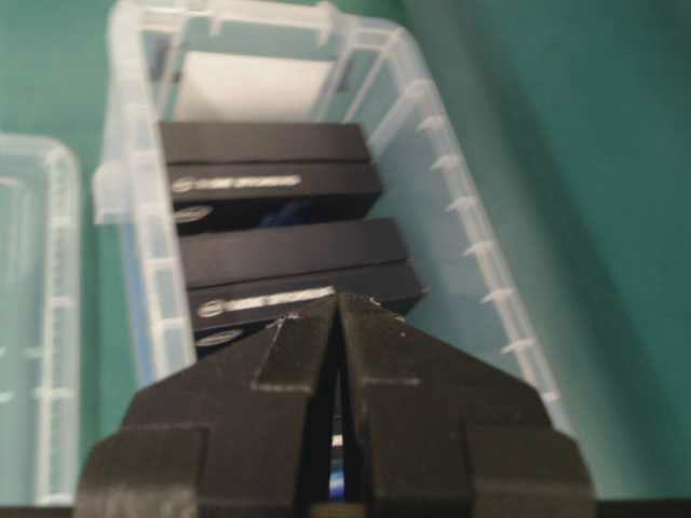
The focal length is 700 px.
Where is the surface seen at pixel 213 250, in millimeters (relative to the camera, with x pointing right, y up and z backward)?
(-68, 9, -375)

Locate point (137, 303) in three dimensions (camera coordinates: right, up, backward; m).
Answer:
(-0.132, -0.023, -0.455)

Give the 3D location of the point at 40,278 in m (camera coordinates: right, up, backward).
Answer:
(-0.194, -0.007, -0.452)

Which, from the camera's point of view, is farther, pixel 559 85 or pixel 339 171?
pixel 559 85

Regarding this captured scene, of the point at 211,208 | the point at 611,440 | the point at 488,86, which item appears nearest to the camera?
the point at 211,208

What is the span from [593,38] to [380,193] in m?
0.241

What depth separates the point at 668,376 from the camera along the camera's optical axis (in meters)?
0.481

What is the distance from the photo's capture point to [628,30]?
518 mm

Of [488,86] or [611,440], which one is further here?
[488,86]

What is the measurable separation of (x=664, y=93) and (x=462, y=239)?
8.26 inches

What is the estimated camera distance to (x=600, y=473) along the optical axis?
51.5 cm

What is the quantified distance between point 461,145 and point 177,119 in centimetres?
29.5

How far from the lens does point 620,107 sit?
20.59 inches

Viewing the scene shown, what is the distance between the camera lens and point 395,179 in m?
0.457

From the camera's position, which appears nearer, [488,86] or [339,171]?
[339,171]

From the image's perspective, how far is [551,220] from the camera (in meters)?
0.579

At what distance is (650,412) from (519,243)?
0.172 m

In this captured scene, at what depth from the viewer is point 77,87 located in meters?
0.545

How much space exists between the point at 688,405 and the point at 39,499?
40.8 cm

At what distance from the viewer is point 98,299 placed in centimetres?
46.3

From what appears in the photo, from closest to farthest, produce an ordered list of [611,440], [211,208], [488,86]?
[211,208]
[611,440]
[488,86]

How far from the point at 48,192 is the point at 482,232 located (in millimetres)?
296

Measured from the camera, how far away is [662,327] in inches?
19.12
